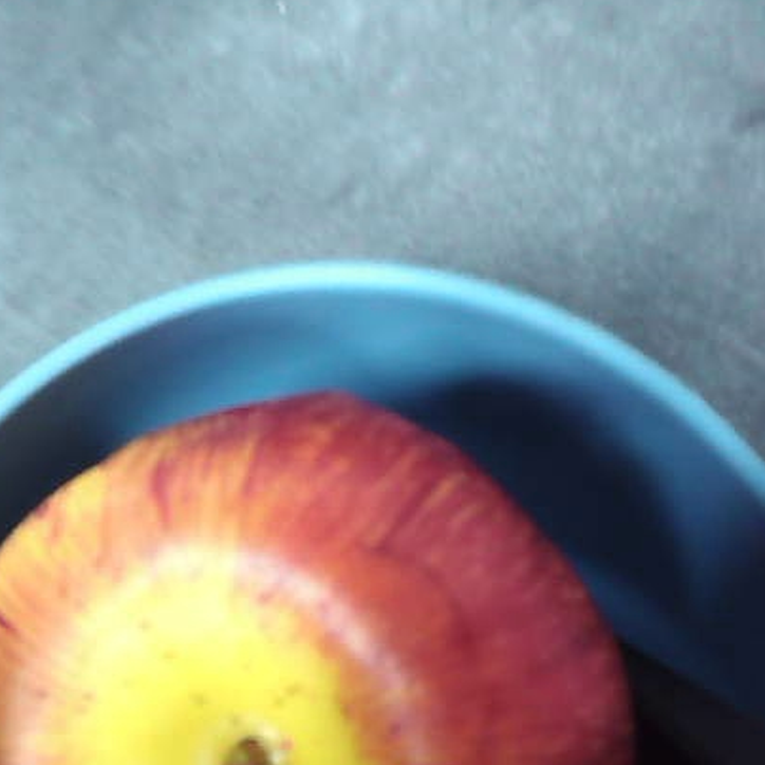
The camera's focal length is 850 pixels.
The gripper's remaining advance to be level with the blue bowl at 149,338 is 0.5 cm.
Seen from the wrist camera, the blue bowl at 149,338 is offset from the fingertips by 2.0 cm left.
In the camera picture, the jaws need to travel toward the blue bowl at 149,338 by going up.
